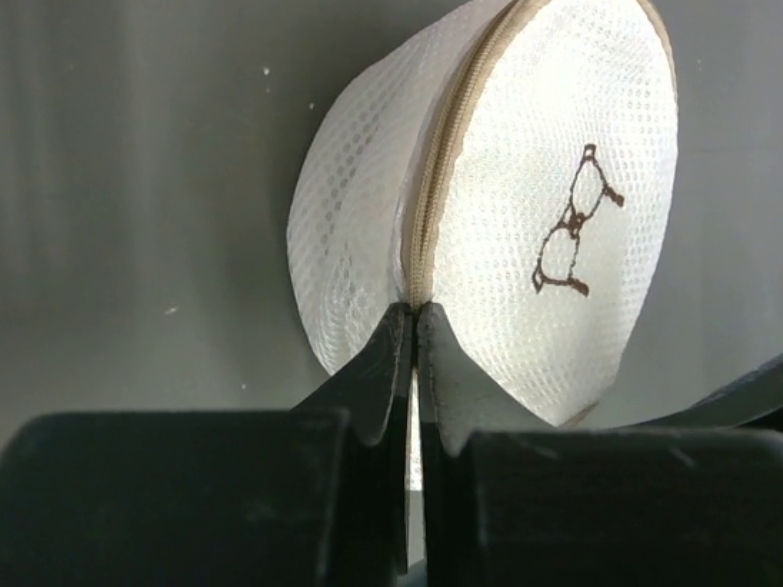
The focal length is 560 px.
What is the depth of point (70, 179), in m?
0.172
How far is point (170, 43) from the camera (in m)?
0.186
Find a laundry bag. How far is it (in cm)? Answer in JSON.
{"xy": [487, 176], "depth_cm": 16.4}
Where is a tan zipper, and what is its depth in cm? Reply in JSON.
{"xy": [456, 109], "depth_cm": 13.5}
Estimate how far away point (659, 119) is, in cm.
20.9
